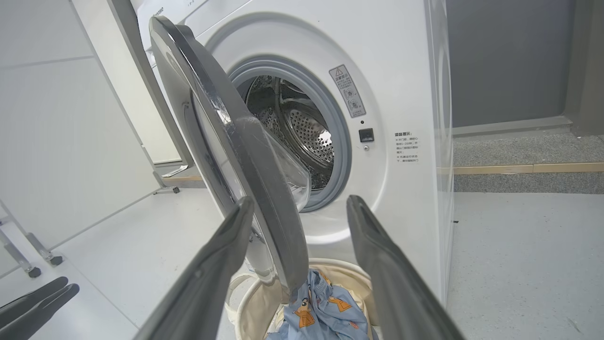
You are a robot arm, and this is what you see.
Give me the range from the camera to the surface at (457,57). [inches]
39.4 inches
which is nearer, the surface at (485,120) or the surface at (199,227)
the surface at (485,120)
What depth does the camera see the surface at (518,253) at? [inches]
25.0 inches
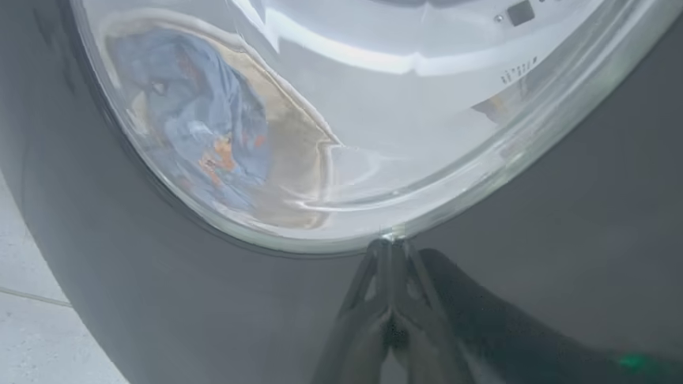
Give me the range from the camera to the surface at (66,329). [inches]
20.0 inches
What depth does the camera see the surface at (75,344) at? [inches]
20.2 inches
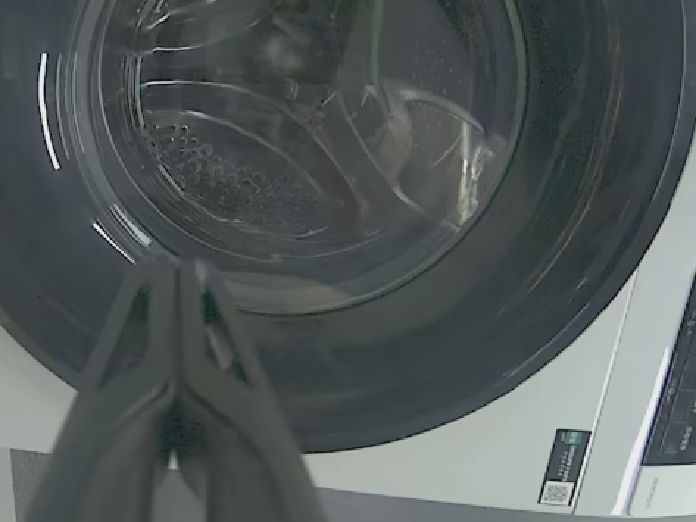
Give me the range from the camera to the surface at (514,33). [inches]
19.0 inches
What depth does the camera see the surface at (375,249) at? [inches]
20.6 inches
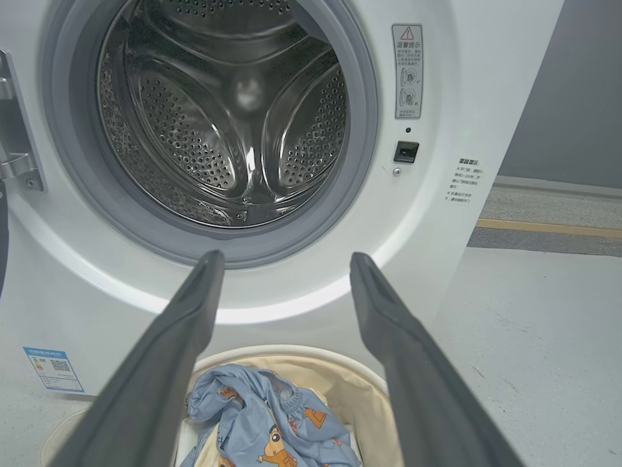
Give me the range from the camera to the surface at (506,405). [inches]
26.2 inches
What depth does the camera see the surface at (515,270) at? [inches]
43.0 inches
